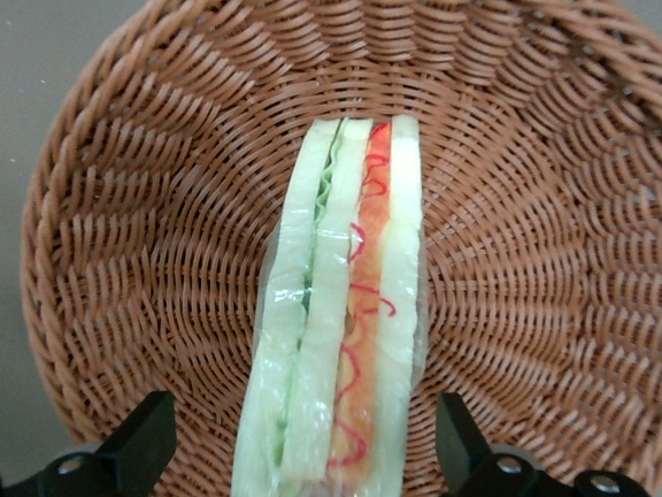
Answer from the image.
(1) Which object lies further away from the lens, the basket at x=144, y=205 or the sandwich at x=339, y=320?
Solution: The basket is more distant.
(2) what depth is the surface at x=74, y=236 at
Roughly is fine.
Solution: I'd say 8 in.
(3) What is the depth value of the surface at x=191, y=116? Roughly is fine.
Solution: The camera is 8 in from the surface at x=191, y=116.
